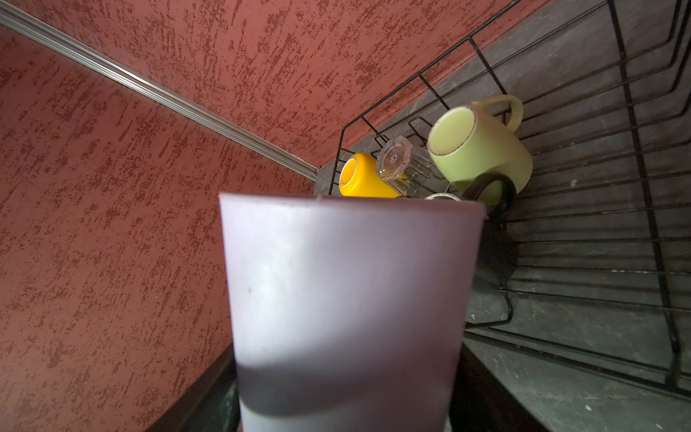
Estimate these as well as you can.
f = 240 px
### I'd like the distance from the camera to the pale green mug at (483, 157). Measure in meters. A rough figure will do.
It's 0.25 m away.

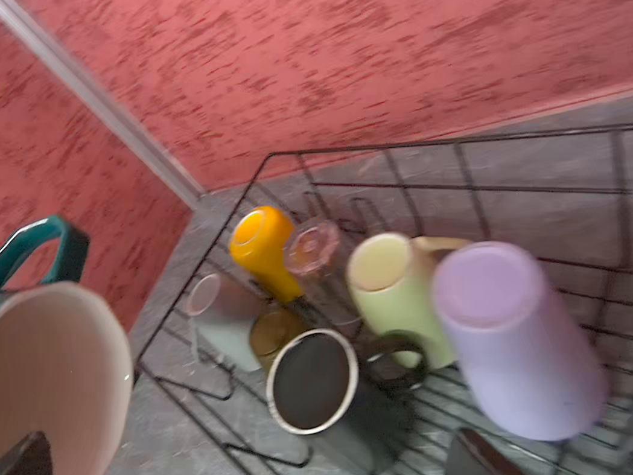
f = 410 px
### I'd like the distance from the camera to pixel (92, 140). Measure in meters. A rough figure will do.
It's 0.77 m away.

